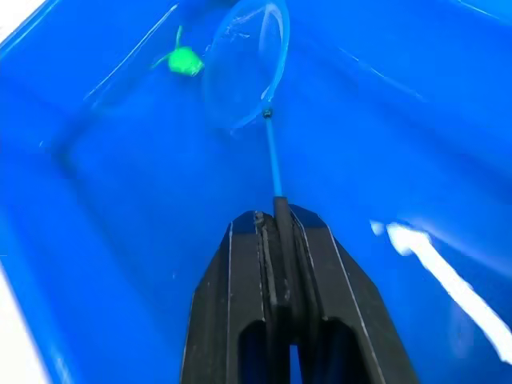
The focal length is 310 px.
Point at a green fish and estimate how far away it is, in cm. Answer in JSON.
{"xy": [184, 62], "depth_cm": 18.7}
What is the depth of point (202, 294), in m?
0.062
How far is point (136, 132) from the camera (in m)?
0.196
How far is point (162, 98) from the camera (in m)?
0.199
